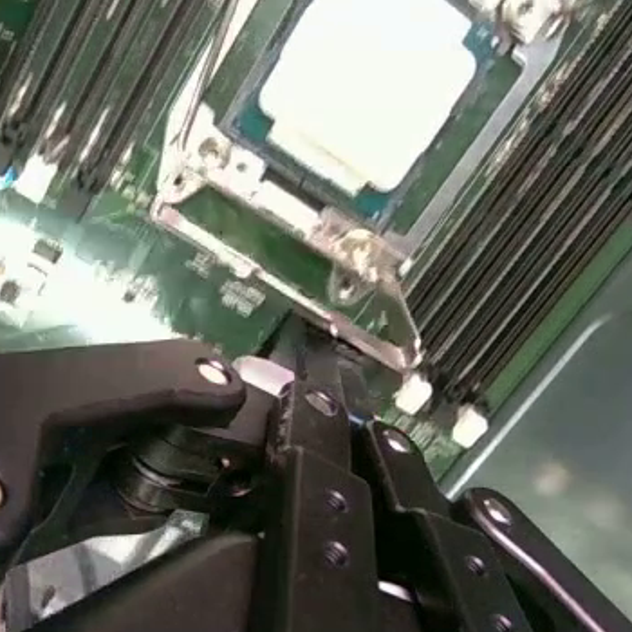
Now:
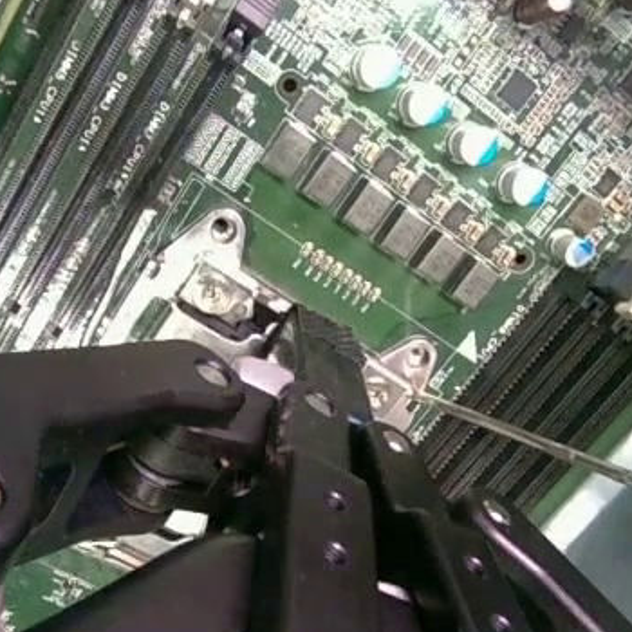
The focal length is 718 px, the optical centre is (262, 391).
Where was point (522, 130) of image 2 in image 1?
out of view
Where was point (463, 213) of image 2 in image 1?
out of view
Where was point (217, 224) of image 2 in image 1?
out of view
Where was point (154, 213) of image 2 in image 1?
out of view
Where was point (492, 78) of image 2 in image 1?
out of view
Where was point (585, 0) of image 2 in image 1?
out of view
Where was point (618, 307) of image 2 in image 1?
out of view
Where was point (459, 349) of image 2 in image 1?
out of view
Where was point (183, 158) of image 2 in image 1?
out of view
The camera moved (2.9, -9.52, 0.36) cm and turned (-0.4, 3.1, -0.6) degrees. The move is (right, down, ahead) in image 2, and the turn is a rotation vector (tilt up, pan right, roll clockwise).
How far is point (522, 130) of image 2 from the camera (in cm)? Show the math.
Same point in image 1: out of view, so can't triangulate
Depth ≈ 15.6 cm
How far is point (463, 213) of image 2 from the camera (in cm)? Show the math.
Same point in image 1: out of view, so can't triangulate
Depth ≈ 16.2 cm
